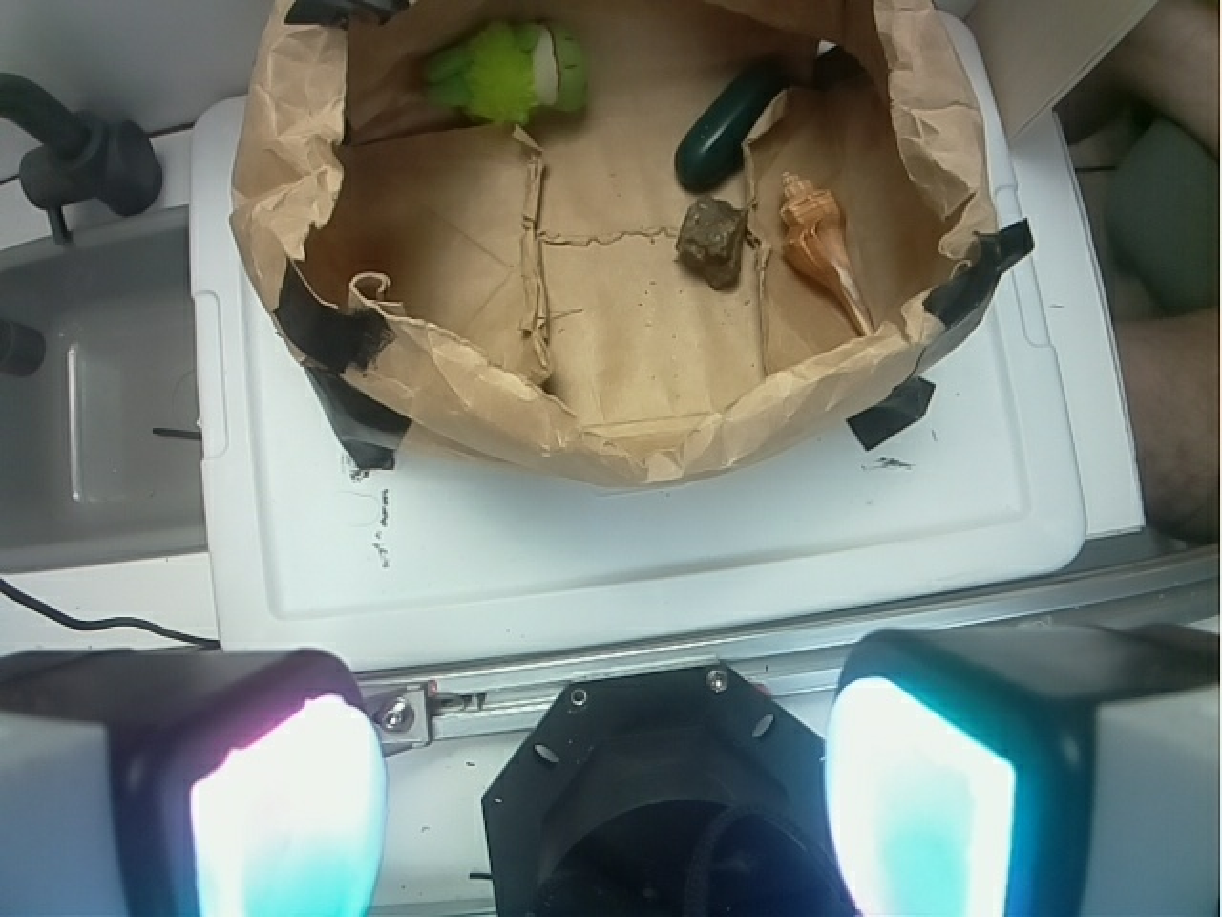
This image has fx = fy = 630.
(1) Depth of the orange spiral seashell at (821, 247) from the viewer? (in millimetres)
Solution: 278 mm
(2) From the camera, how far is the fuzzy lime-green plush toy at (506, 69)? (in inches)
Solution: 10.5 in
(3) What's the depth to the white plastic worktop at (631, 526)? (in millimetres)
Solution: 290 mm
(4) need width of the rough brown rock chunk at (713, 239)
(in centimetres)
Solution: 2.8 cm
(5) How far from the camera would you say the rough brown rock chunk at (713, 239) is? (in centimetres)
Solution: 27.3 cm
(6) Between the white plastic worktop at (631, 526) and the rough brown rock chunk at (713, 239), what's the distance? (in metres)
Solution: 0.132 m
